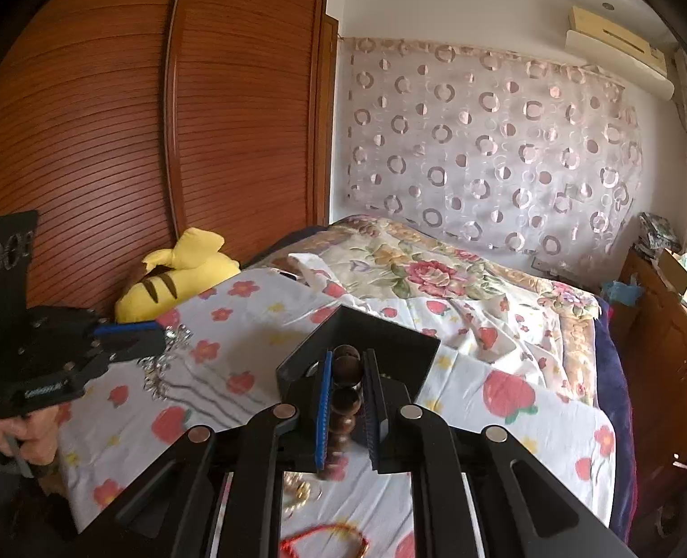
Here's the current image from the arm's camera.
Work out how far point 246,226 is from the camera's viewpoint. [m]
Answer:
1.064 meters
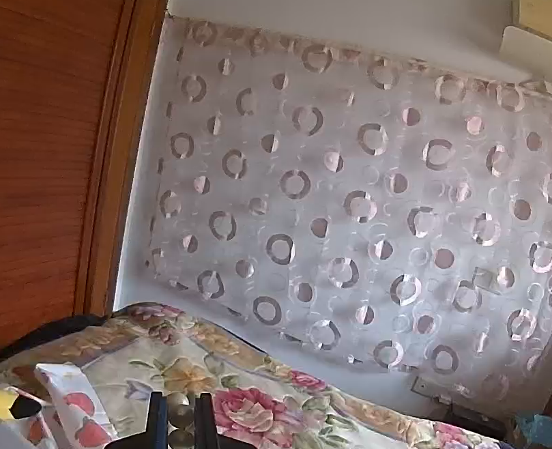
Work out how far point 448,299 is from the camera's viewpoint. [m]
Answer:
1.860 meters
